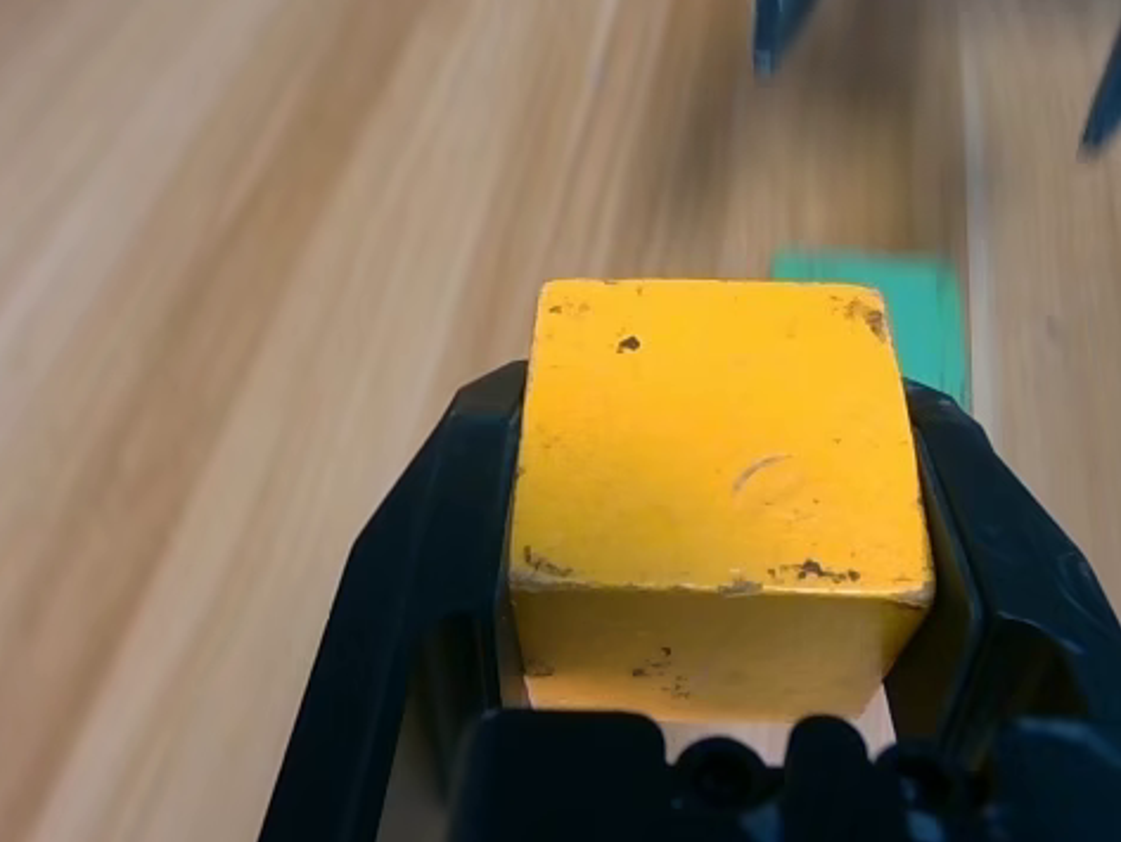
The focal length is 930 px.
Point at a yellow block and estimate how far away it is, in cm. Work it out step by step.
Pixel: (716, 473)
Edges: (513, 501), (923, 501)
Size in the image = 923 - 513 = 410 px
Real size: about 4.1 cm
Depth = focal length * real size / size in the image = 930 * 4.1 / 410 = 9.3 cm
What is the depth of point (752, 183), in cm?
33.2
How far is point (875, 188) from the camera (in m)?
0.328
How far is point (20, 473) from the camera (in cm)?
27.4
